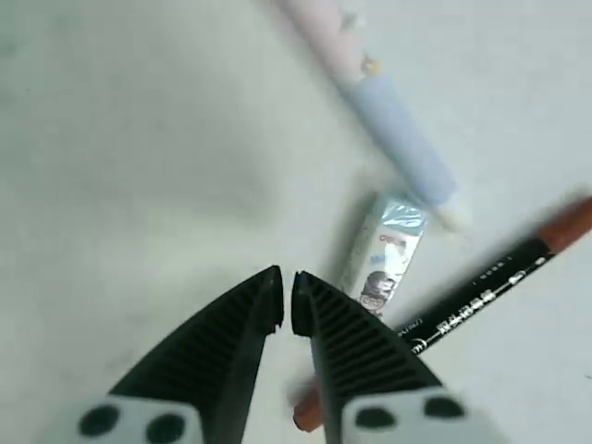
In terms of depth, which comes first from the camera: the spot at (x=247, y=266) or the spot at (x=351, y=17)? Format: JSON
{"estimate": "spot at (x=351, y=17)"}
In terms of depth, which comes first from the camera: the table near (x=121, y=139) or the spot at (x=150, y=425)? Format: JSON
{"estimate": "spot at (x=150, y=425)"}
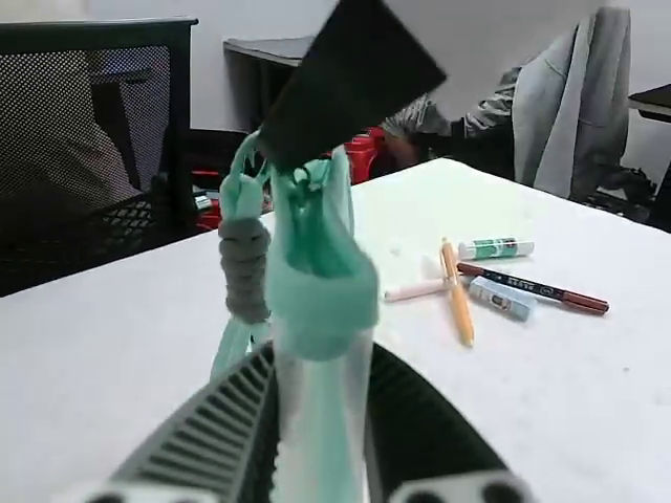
In terms of depth, which comes first from the camera: the spot at (x=142, y=357) or the spot at (x=199, y=257)? Format: JSON
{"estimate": "spot at (x=142, y=357)"}
In terms of depth, which comes first from the camera: the spot at (x=525, y=461) or the spot at (x=20, y=337)? Format: JSON
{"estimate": "spot at (x=525, y=461)"}
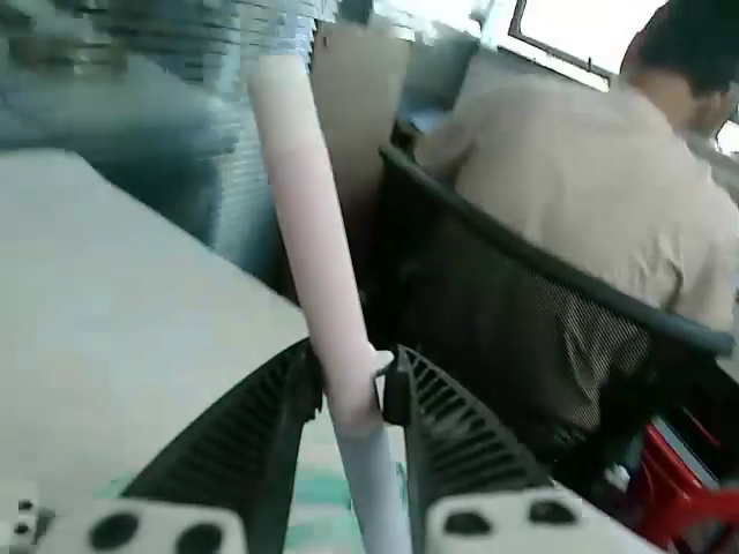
In terms of depth, which comes first from the camera: the white pen near (x=306, y=208) or the spot at (x=42, y=211)? Format: JSON
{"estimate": "white pen near (x=306, y=208)"}
In terms of depth, which comes first from the camera: the spot at (x=612, y=38) or the spot at (x=43, y=229)? Format: JSON
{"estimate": "spot at (x=43, y=229)"}
